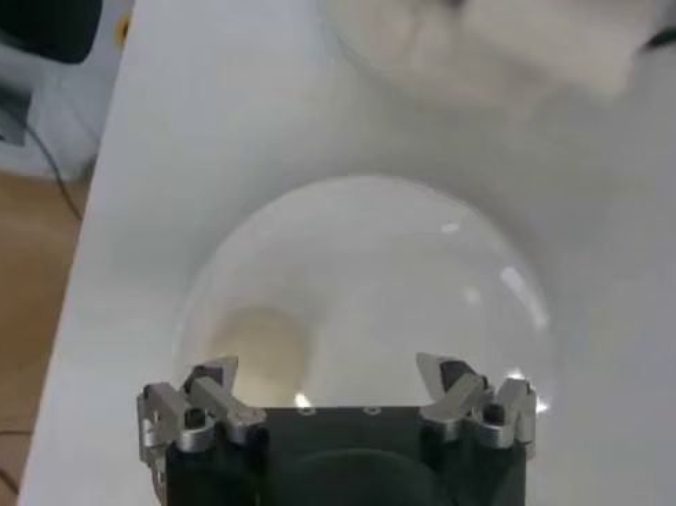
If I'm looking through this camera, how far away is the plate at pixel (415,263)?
383mm
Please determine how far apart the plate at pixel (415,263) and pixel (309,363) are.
121mm
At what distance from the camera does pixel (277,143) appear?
371mm
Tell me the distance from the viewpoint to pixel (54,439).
346mm
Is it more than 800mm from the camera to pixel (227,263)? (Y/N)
N
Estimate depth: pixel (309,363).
376mm
